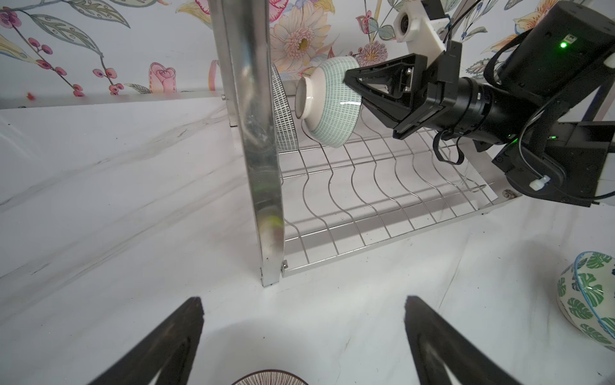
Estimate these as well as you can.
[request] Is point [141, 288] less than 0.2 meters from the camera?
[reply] no
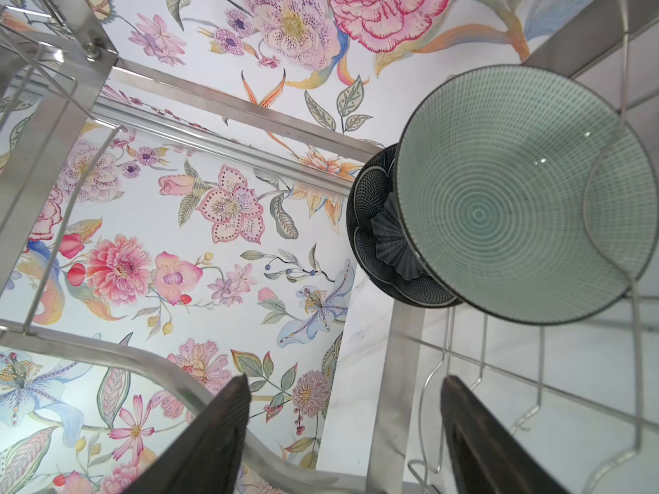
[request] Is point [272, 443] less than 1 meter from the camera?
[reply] yes
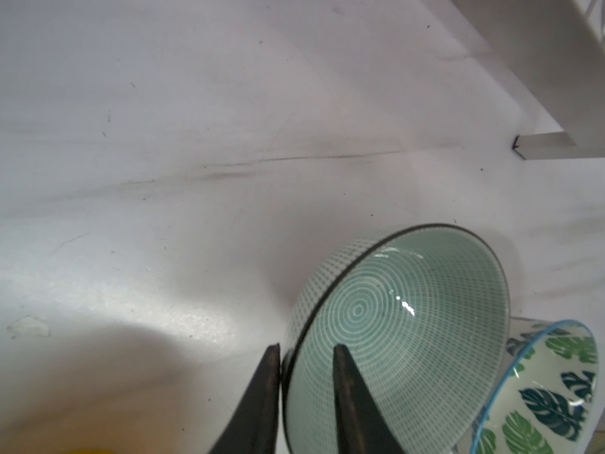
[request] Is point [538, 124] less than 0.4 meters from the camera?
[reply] yes
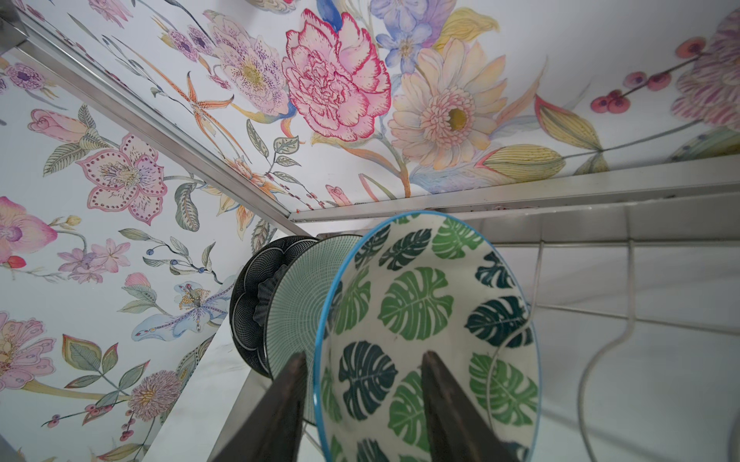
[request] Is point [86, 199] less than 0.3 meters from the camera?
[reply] no
